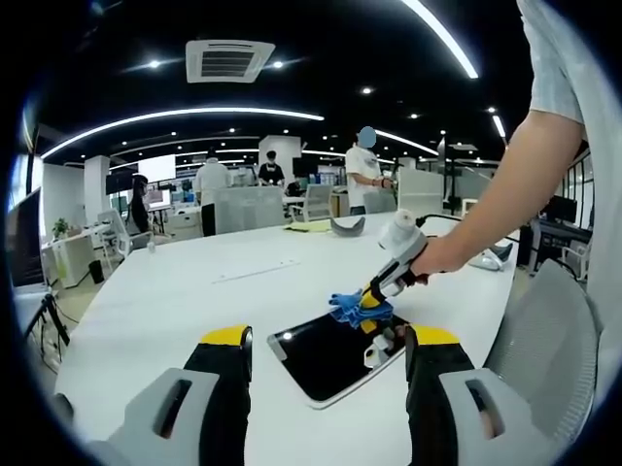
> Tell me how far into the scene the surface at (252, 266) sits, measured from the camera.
0.637 meters
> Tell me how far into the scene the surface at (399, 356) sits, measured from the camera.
0.269 meters
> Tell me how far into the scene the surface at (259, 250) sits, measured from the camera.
0.784 meters
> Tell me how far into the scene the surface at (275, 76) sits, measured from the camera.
2.717 meters
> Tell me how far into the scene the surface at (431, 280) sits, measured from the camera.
0.517 meters
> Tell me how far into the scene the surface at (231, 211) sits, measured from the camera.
1.186 meters
